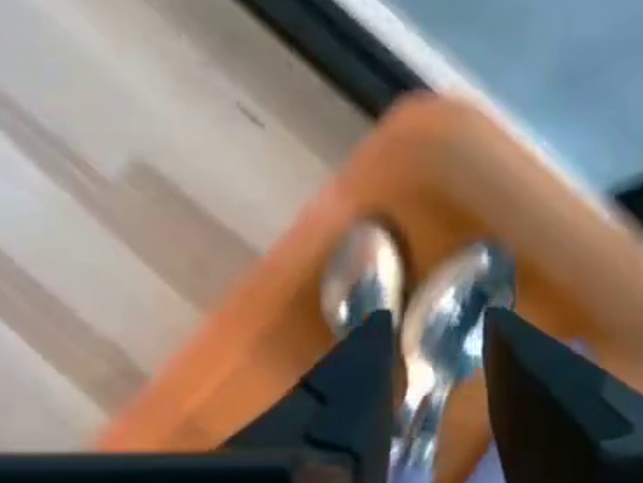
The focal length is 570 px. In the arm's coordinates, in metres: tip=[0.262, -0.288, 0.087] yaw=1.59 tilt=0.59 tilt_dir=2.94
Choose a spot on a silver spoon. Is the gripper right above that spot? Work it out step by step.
Silver spoon: at (363, 276)
Spot straight below the gripper: (377, 343)
Offset right in the picture ≈ -0.008 m
Offset up in the picture ≈ 0.020 m
Picture right, in the arm's axes = (cos(yaw), sin(yaw)) = (cos(1.59), sin(1.59)) = (-0.019, 1.000)
Picture up, in the arm's axes = (-sin(yaw), cos(yaw)) = (-1.000, -0.019)
Move = offset right · picture right + offset up · picture up = -0.008 · (-0.019, 1.000) + 0.020 · (-1.000, -0.019) = (-0.020, -0.008) m
New position = tip + move = (0.262, -0.288) + (-0.020, -0.008) = (0.242, -0.296) m
Length of the move = √((-0.020)² + (-0.008)²) = 0.022 m
Lined up (within 0.02 m)? 0.022 ≥ 0.02, so no
